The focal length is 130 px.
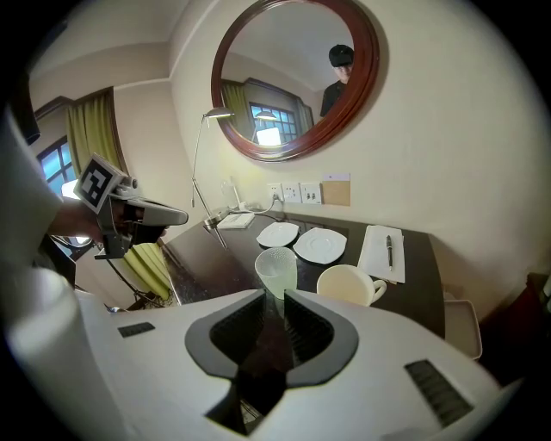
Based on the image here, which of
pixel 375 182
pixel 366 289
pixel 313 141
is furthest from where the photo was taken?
pixel 313 141

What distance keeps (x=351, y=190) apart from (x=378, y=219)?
0.138 m

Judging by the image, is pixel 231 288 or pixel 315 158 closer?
pixel 231 288

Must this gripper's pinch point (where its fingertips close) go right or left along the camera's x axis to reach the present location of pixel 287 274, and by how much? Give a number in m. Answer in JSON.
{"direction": "right", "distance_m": 0.025}

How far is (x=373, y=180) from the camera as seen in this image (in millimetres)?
343

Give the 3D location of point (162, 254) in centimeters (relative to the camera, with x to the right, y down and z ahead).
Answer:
(-59.8, 16.4, 53.6)

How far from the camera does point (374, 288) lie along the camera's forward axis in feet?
0.484

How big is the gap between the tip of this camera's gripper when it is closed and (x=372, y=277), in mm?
268

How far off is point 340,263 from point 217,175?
0.977m

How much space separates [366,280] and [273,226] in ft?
1.272

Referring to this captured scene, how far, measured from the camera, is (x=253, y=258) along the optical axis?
393 mm

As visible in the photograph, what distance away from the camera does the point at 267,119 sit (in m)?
0.443

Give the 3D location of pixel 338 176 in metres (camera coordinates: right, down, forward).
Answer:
(0.214, -0.162, 0.409)

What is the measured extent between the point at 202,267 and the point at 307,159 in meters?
0.544

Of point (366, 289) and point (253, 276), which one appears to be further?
point (253, 276)

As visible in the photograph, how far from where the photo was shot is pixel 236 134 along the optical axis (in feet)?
1.875

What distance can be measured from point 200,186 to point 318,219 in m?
1.259

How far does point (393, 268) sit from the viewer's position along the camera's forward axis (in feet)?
0.772

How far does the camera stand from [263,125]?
46.7 cm

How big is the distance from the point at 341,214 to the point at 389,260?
0.253m

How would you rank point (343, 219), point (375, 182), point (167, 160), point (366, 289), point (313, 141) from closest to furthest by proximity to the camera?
1. point (366, 289)
2. point (375, 182)
3. point (313, 141)
4. point (343, 219)
5. point (167, 160)

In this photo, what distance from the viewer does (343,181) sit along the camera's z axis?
16.07 inches

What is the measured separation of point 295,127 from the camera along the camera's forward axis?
39.9 centimetres

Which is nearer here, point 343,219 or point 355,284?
point 355,284

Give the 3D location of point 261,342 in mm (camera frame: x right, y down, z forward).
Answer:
(-29, 219, 187)

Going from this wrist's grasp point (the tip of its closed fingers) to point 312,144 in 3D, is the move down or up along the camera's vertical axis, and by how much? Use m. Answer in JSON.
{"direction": "up", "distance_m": 0.316}

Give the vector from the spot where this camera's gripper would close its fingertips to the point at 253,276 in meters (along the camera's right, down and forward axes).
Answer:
(-0.057, 0.091, 0.227)
